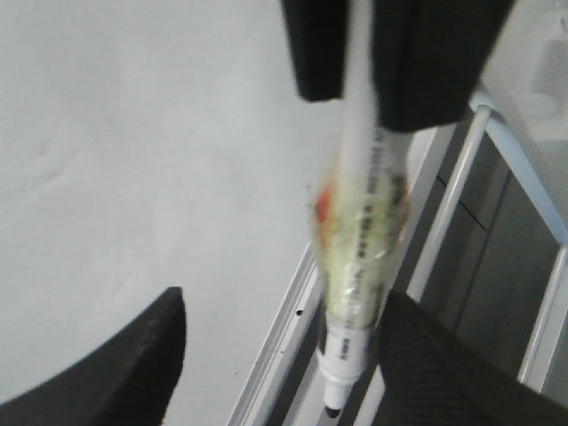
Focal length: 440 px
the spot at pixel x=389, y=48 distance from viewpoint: 6.9 cm
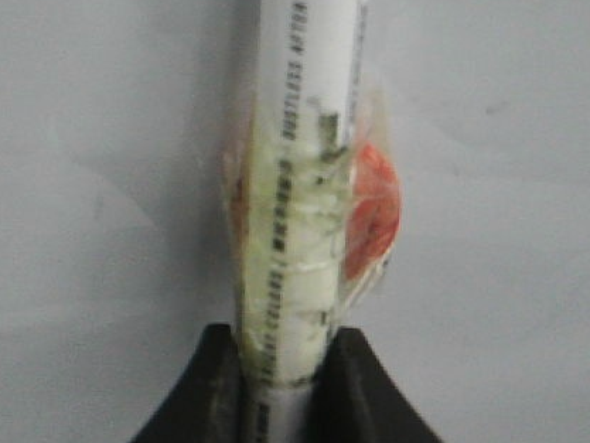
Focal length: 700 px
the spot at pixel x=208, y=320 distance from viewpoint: 13.1 cm
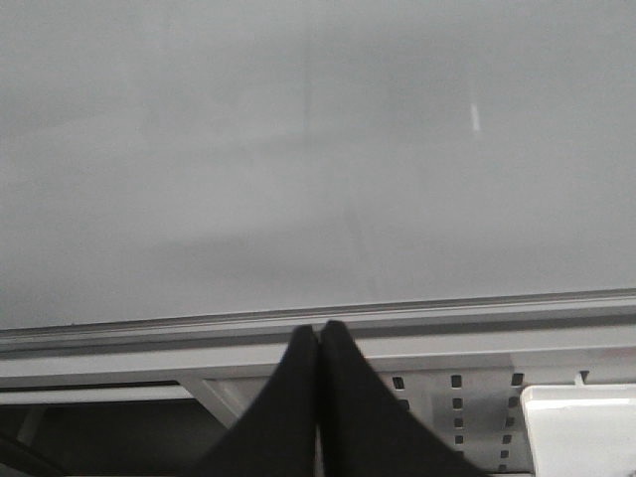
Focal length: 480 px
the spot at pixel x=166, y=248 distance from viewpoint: 26.1 cm
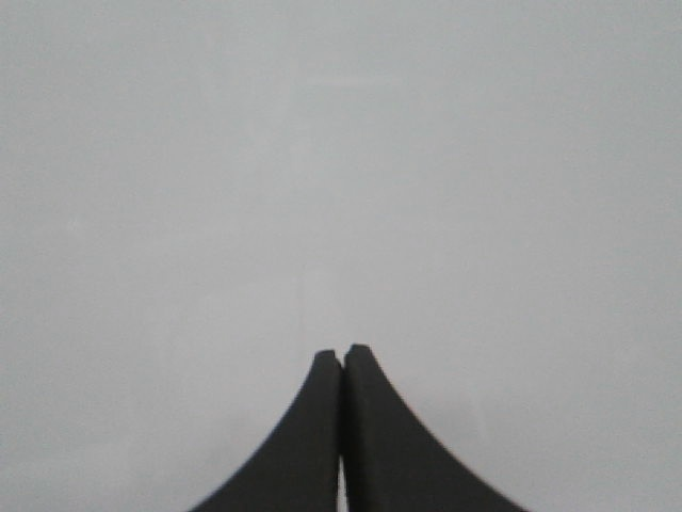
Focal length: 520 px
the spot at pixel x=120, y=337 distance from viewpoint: 23.8 cm
